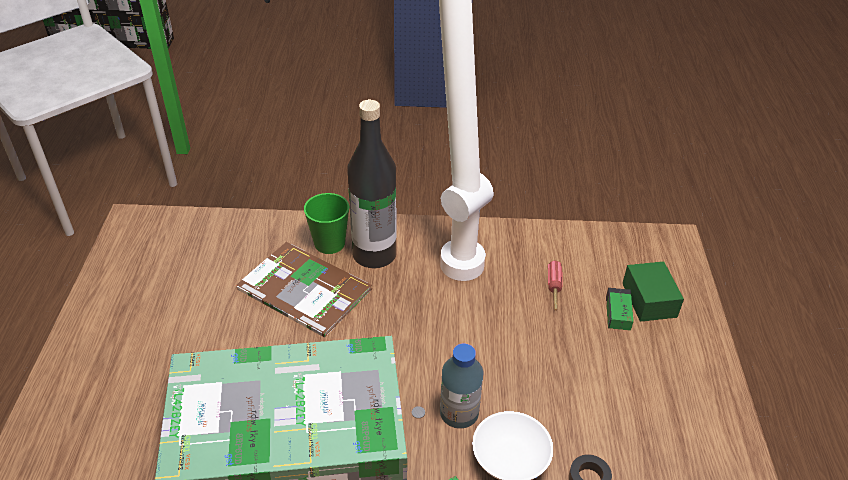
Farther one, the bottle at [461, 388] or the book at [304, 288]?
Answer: the book
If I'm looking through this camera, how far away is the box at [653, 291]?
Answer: 1.25 metres
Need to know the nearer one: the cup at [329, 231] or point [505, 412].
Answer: point [505, 412]
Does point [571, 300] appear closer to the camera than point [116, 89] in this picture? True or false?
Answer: true
